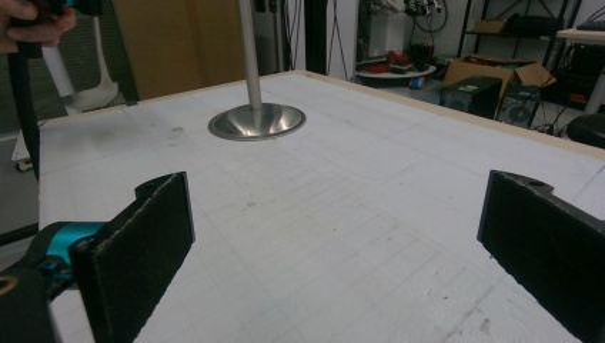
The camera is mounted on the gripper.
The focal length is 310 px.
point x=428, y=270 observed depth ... 21.3 cm
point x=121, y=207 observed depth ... 29.3 cm
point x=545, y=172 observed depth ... 32.0 cm
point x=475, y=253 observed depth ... 22.5 cm
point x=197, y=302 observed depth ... 19.8 cm
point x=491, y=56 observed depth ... 300.0 cm
